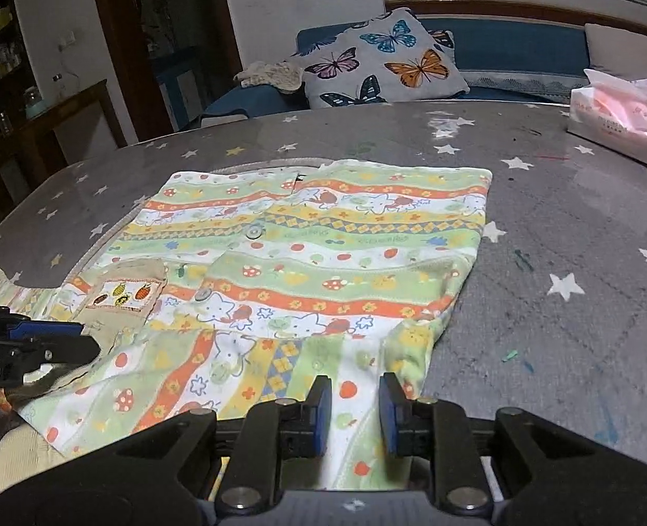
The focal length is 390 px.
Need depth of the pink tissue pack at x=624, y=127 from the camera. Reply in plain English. About 30.0 cm from the camera.
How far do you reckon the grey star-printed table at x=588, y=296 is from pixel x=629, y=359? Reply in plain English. Roughly 5.0 cm in a straight line.
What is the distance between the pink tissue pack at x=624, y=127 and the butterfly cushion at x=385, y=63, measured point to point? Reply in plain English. Around 124.5 cm, point to point.
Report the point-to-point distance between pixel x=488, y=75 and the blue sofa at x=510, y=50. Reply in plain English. That's roughly 17.8 cm.
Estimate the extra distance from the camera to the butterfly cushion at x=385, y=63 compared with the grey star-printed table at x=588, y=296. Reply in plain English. Depth difference is 117.5 cm.
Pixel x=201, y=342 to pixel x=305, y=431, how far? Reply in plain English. Around 12.8 cm.
